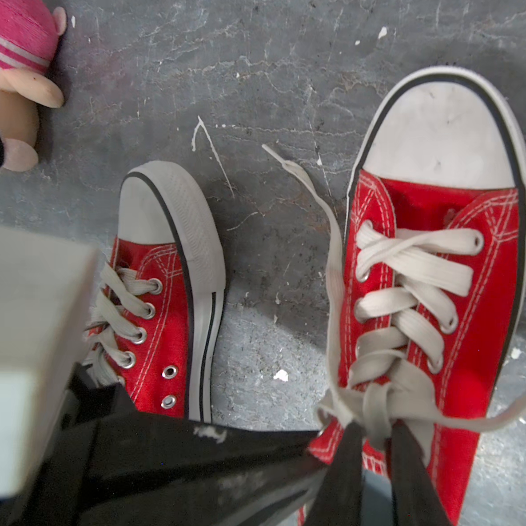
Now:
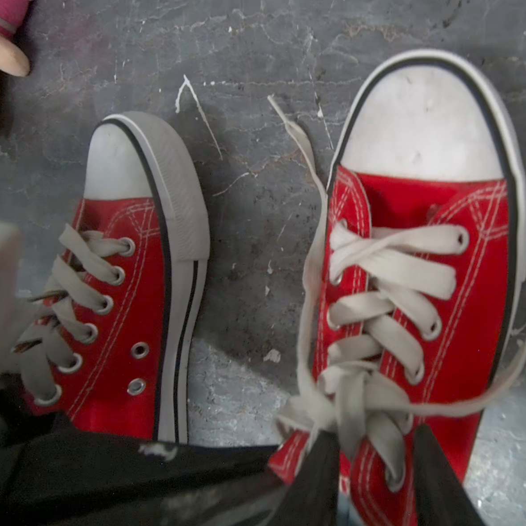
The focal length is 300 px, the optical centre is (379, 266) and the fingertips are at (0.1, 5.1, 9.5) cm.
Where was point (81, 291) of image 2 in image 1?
[120, 323]
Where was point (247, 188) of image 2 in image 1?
[256, 226]
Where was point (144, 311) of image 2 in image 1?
[172, 340]
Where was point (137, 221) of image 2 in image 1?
[163, 264]
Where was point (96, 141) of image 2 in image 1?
[125, 191]
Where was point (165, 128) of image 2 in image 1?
[182, 177]
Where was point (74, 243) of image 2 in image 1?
[112, 281]
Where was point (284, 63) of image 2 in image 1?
[287, 111]
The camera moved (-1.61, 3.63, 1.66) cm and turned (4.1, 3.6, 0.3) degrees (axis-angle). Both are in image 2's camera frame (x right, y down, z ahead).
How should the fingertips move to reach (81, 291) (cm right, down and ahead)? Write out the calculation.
Same point in image 1: (120, 323)
Lens distortion: small
Corrected for the turn = (120, 323) rotated by (-4.1, -3.6, -0.3) degrees = (81, 351)
Shift in y = 351 - 291 = 60 px
Pixels from centre = 351 - 266 = 85 px
Depth = (focal length · move down - pixels from centre · move ahead) / shift = (300 · 3.63 - 85 · 1.66) / 60 = (1089 - 141.1) / 60 = 947.9 / 60 = 15.8 cm
Right of the camera ≈ -15.8 cm
Down from the camera ≈ 1.2 cm
From the fingertips = (right, down, depth) - fingertips = (-15.8, 1.2, 15.8) - (0.1, 5.1, 9.5) = (-15.9, -3.9, 6.3) cm
Is that point where the fingertips would close? no
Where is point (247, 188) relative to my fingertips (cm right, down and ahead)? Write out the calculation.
Same point in image 1: (256, 226)
Lens distortion: small
Corrected for the turn = (256, 226) rotated by (-4.1, -3.6, -0.3) degrees = (234, 248)
Shift in y = 248 - 188 = 60 px
Pixels from centre = 248 - 266 = -18 px
Depth = (focal length · move down - pixels from centre · move ahead) / shift = (300 · 3.63 - (-18) · 1.66) / 60 = (1089 - (-29.88)) / 60 = 1118.88 / 60 = 18.6 cm
Right of the camera ≈ -8.3 cm
Down from the camera ≈ -4.5 cm
From the fingertips = (right, down, depth) - fingertips = (-8.3, -4.5, 18.6) - (0.1, 5.1, 9.5) = (-8.4, -9.6, 9.1) cm
Is that point where the fingertips would close? no
